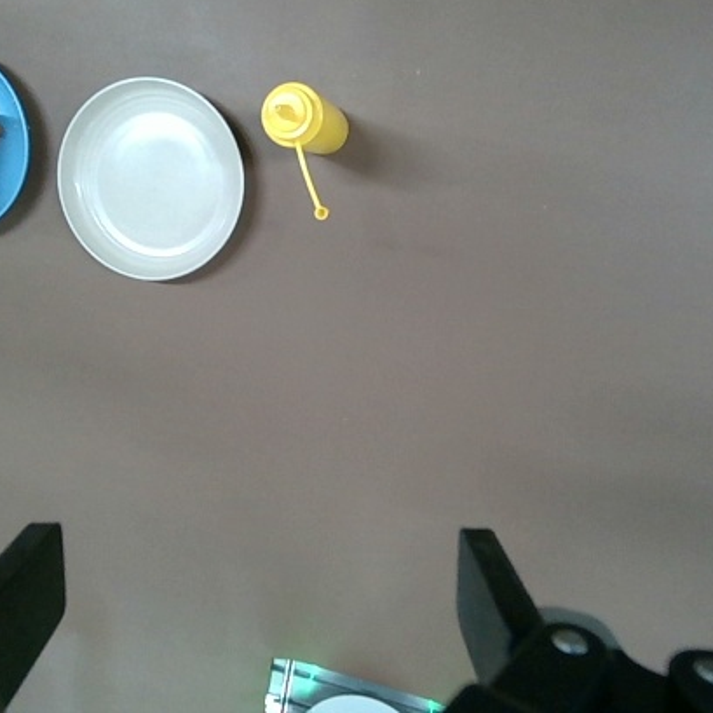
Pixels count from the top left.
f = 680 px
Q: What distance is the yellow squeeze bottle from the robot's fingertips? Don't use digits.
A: Thirty-nine centimetres.
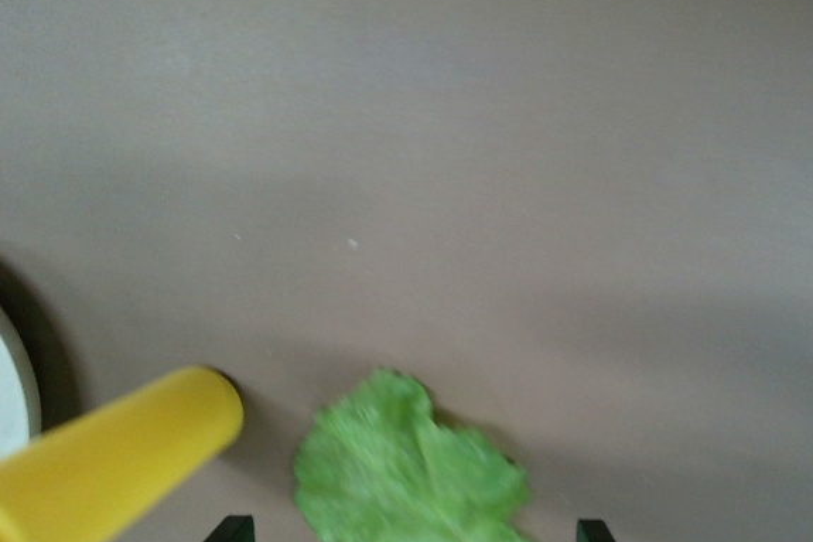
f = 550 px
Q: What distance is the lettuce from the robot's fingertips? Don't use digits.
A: Twelve centimetres.
